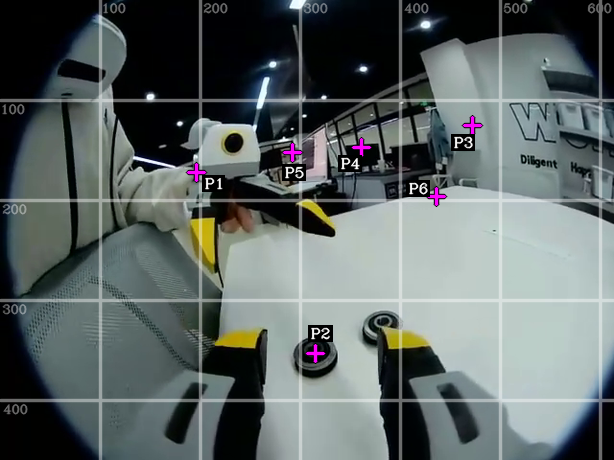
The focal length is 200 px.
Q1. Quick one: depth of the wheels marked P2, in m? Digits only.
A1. 0.17

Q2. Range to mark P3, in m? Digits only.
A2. 1.56

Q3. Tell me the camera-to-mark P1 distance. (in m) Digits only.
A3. 0.19

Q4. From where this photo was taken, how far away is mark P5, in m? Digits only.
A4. 5.25

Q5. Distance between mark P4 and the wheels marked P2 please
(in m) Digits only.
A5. 2.94

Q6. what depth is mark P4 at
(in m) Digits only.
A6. 2.68

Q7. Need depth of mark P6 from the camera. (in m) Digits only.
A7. 0.76

